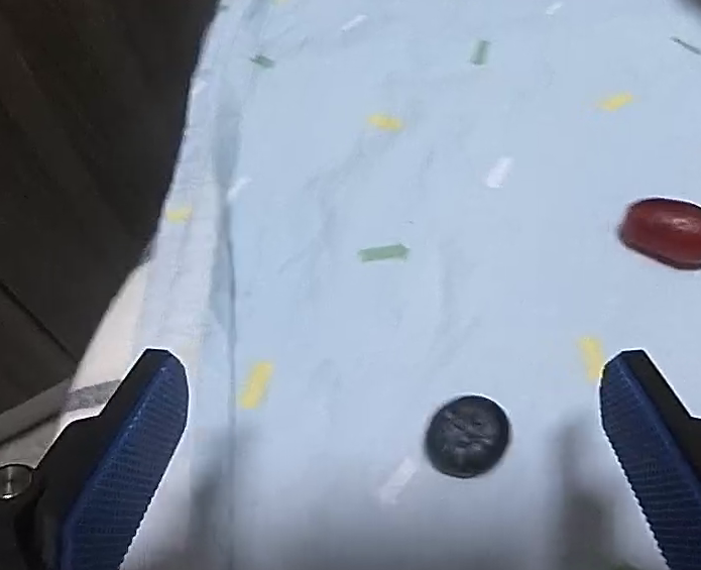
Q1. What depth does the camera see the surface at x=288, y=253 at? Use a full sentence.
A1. The camera's distance to the surface at x=288, y=253 comes out to 0.200 meters.

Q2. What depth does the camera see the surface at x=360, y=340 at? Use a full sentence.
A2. The camera's distance to the surface at x=360, y=340 comes out to 0.180 meters.

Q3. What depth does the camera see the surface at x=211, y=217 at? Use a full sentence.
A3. The camera's distance to the surface at x=211, y=217 comes out to 0.211 meters.

